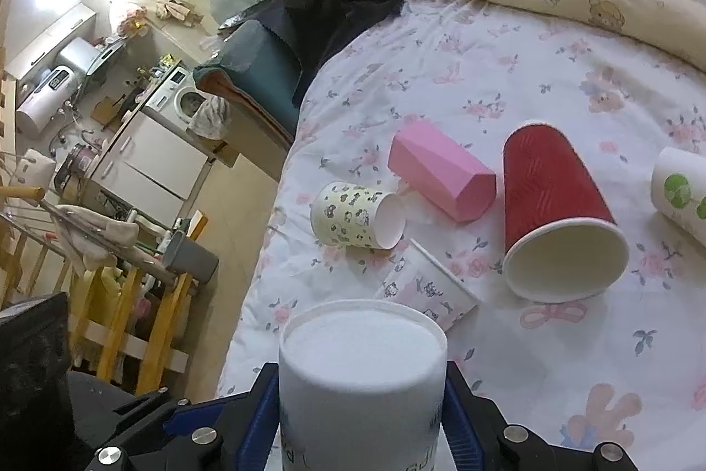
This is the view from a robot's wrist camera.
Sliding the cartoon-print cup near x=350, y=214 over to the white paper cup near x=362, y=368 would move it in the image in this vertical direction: down.
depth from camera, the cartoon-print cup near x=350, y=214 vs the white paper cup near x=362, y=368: farther
